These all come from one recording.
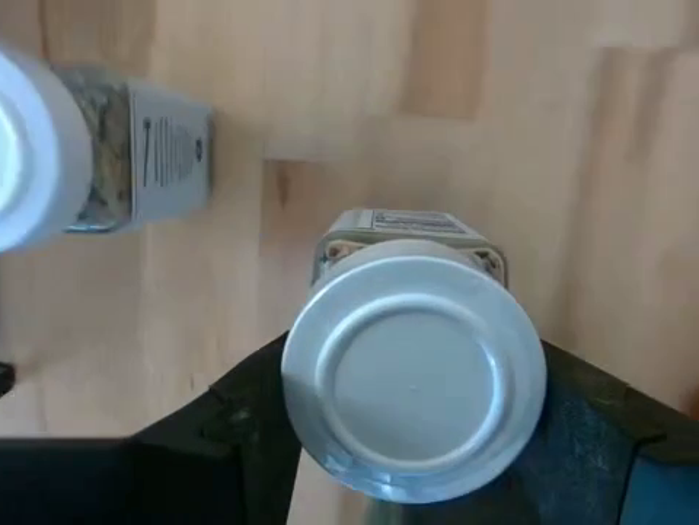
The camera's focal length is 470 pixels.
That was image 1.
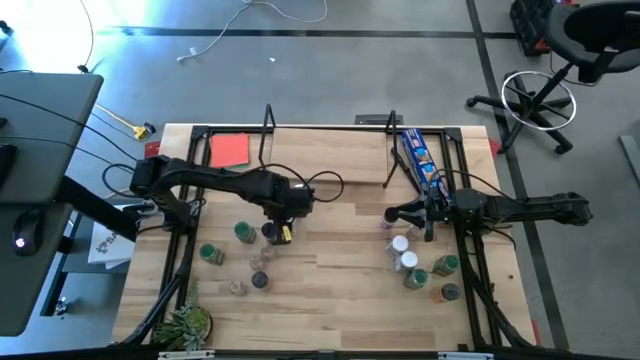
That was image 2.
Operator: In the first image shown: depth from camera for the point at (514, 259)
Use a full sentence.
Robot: As far as I can tell, the point at (514, 259) is 20.4 cm from the camera.
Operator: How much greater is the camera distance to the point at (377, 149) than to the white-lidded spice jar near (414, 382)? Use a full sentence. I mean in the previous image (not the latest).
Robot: The extra depth of the point at (377, 149) over the white-lidded spice jar near (414, 382) is 11.8 cm.
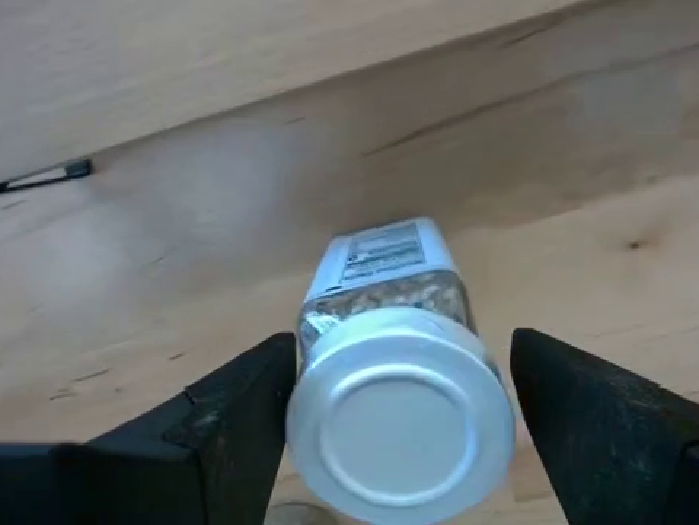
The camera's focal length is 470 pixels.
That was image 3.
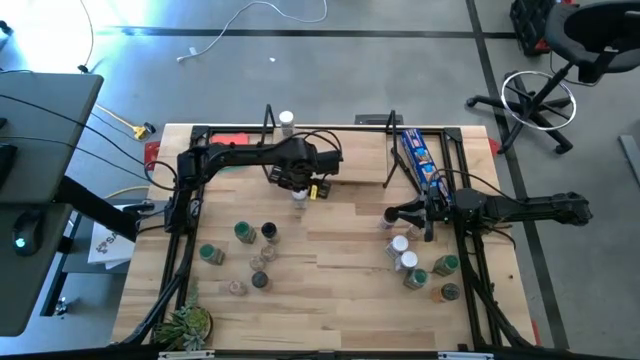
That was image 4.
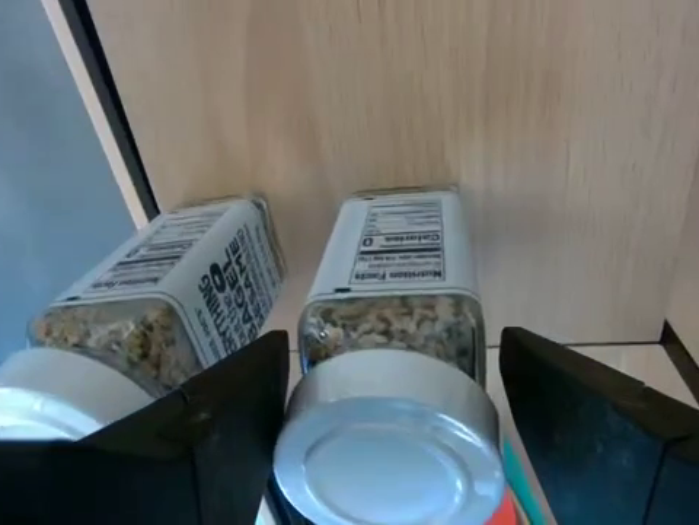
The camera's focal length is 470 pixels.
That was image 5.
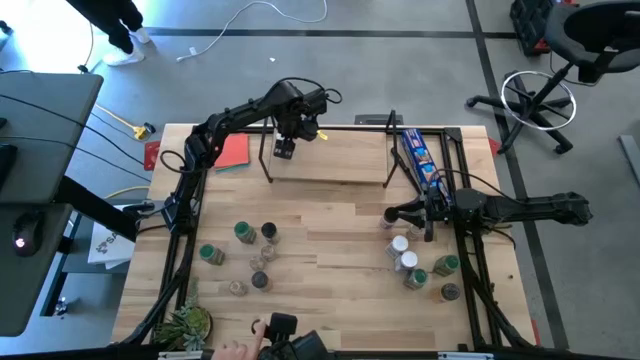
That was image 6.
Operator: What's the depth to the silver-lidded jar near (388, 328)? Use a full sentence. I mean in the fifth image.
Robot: The silver-lidded jar near (388, 328) is at a depth of 10.4 cm.
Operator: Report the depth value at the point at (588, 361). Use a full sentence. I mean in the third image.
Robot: The range from the camera to the point at (588, 361) is 8.3 cm.
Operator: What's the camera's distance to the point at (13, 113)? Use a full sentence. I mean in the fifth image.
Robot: The range from the camera to the point at (13, 113) is 109.2 cm.
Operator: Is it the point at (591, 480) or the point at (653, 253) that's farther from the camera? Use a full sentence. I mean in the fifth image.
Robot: Looking at the point at (591, 480) and the point at (653, 253), the one further back is the point at (653, 253).
